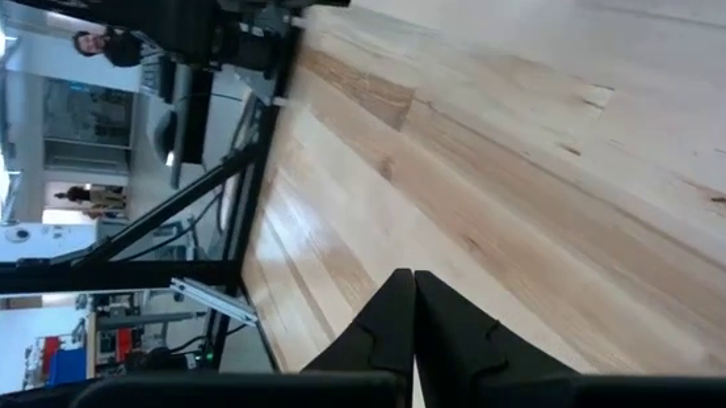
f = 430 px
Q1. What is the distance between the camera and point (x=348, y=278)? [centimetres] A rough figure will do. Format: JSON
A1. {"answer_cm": 43}

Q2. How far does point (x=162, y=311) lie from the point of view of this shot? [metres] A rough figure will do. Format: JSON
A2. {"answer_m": 3.69}

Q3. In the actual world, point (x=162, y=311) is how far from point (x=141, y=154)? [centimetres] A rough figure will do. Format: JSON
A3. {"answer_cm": 176}

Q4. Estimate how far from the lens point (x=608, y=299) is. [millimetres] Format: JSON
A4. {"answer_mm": 215}

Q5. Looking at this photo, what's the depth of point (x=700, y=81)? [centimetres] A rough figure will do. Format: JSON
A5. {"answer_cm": 19}

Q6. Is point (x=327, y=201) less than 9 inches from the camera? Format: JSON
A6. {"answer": false}

